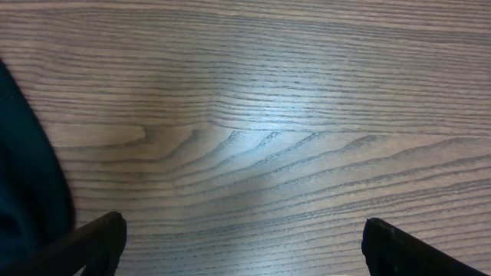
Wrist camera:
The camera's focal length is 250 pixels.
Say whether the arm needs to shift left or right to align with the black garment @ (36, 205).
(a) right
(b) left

b

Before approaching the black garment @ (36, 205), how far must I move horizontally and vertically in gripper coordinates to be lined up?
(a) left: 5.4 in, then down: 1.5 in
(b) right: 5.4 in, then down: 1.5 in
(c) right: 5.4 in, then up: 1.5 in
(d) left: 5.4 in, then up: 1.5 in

a

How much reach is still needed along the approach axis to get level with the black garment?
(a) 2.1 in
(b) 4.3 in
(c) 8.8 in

a

